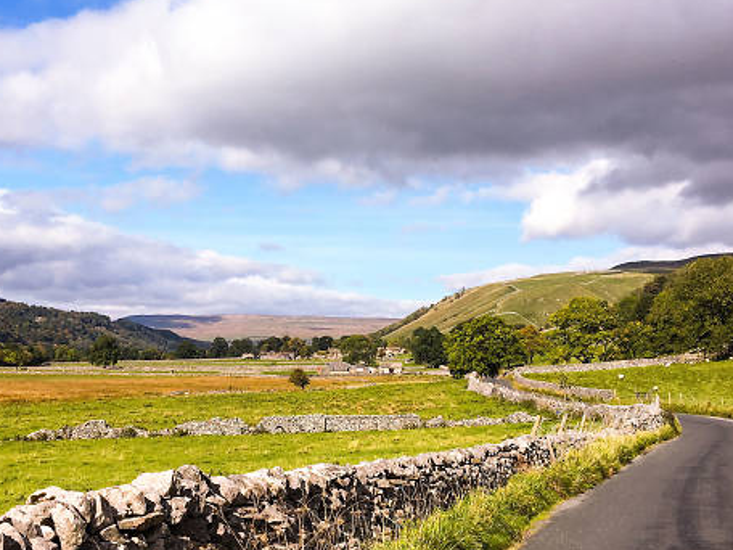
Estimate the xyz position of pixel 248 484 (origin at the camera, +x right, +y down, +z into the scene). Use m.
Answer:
(-1.72, 3.04, 9.38)

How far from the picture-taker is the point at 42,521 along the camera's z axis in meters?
6.46

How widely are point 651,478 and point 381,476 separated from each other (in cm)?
1504

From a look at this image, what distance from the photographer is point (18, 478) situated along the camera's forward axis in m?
27.4

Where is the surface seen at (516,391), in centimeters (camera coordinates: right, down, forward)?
(1627, 1292, 7543)

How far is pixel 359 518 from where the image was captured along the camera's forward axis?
39.5ft

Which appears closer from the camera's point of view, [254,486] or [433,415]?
[254,486]

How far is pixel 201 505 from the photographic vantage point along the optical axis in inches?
321

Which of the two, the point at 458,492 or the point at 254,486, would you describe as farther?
the point at 458,492

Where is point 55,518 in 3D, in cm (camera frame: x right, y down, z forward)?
(-320, 252, 644)

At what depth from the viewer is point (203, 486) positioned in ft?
27.3

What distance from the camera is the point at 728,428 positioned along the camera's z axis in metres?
47.2

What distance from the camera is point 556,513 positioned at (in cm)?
1827

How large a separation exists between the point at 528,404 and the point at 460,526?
2157 inches

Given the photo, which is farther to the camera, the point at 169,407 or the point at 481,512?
the point at 169,407

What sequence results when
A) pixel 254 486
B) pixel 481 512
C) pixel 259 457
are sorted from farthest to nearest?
pixel 259 457, pixel 481 512, pixel 254 486

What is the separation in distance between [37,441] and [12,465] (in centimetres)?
1153

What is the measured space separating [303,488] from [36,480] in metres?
21.6

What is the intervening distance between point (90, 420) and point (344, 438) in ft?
76.7

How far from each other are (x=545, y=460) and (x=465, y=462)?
803 cm

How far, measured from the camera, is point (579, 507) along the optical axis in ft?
62.8

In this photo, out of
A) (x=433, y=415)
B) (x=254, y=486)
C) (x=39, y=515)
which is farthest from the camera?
(x=433, y=415)

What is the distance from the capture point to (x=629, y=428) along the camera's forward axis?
3926 centimetres
